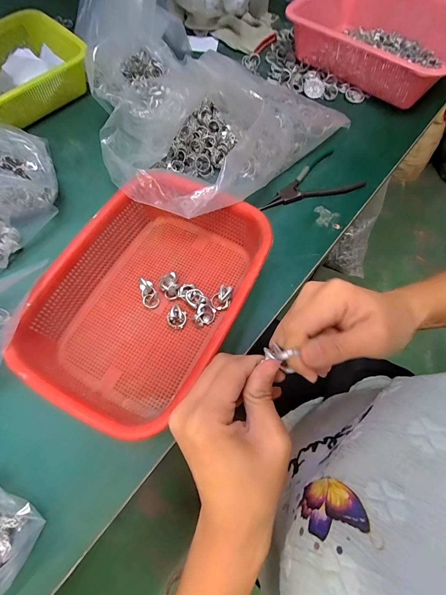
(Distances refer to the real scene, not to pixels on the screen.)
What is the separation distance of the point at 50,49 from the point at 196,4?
29.5 centimetres

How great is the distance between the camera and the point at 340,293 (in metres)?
0.20

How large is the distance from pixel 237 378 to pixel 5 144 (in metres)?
0.47

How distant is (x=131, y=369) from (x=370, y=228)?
3.457 ft

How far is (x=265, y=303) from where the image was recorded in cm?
39.3

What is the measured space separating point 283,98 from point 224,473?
1.761 ft

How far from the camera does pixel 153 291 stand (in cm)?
39.2

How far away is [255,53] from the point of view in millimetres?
583

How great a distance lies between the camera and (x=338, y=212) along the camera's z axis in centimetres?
45.5

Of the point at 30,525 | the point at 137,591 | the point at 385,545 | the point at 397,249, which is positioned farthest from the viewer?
the point at 397,249

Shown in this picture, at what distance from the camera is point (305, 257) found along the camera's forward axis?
418 millimetres

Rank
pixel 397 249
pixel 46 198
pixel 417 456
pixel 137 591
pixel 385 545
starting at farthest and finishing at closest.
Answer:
pixel 397 249 > pixel 137 591 > pixel 46 198 > pixel 417 456 > pixel 385 545

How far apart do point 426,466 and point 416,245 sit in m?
1.34

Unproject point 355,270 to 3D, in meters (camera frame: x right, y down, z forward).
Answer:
(0.518, -0.105, 1.193)

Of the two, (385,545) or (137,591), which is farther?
(137,591)

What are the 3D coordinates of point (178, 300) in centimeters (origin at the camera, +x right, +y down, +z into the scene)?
(-5.7, 0.4, 38.9)

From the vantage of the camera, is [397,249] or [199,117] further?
[397,249]

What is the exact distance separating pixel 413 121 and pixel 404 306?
499 mm

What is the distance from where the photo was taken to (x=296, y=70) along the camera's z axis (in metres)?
0.57

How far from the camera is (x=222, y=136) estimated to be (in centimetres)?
47.7

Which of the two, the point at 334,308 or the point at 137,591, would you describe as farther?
the point at 137,591

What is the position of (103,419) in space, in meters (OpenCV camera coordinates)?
(-0.108, 0.110, 0.275)

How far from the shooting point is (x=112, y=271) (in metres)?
0.41
